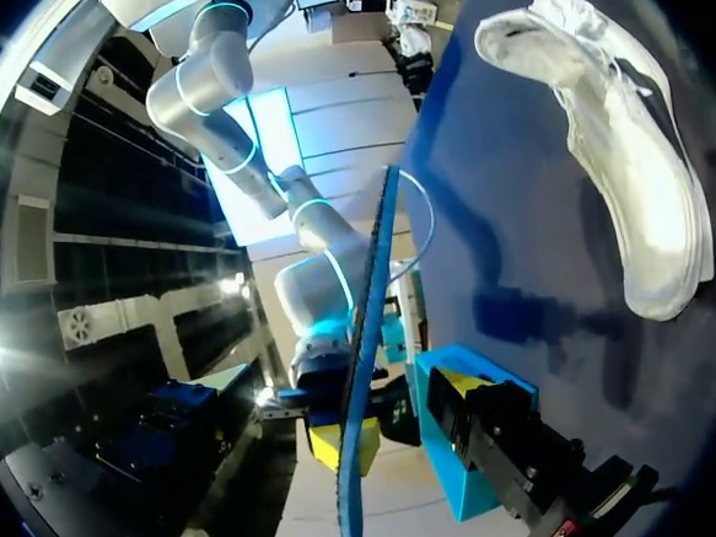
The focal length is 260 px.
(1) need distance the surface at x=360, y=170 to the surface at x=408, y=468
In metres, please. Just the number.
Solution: 2.68
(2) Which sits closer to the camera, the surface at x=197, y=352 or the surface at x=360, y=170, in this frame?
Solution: surface at x=360, y=170
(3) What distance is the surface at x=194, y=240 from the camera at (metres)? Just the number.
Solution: 4.22
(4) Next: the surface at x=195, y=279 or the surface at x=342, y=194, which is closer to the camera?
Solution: surface at x=342, y=194
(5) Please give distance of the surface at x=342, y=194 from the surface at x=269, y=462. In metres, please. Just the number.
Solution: 5.38
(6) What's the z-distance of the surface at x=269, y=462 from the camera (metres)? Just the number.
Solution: 4.12
